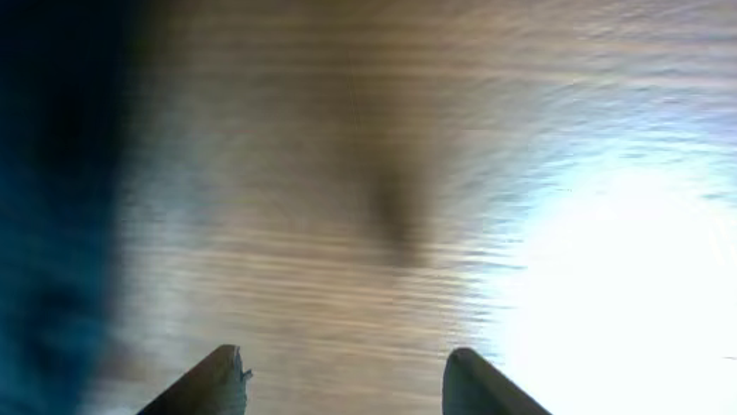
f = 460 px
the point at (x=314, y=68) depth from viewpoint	0.094 meters.
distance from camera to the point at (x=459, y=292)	0.115 meters.
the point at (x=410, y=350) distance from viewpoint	0.125 meters.
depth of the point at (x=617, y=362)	0.120 meters.
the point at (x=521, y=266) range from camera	0.110 meters.
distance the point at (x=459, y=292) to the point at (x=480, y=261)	0.010 meters.
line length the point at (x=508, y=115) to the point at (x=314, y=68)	0.041 meters.
